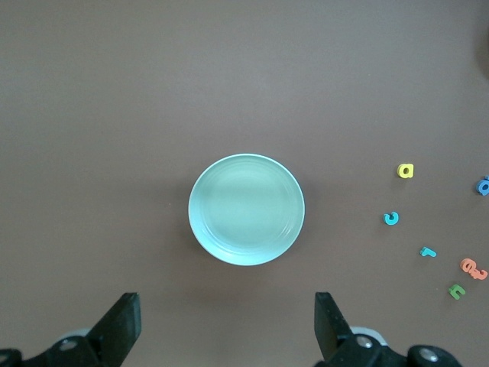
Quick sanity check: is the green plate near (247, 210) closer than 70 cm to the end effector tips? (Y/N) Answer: Y.
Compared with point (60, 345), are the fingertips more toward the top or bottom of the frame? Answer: Top.
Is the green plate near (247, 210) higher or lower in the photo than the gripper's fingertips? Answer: Higher.
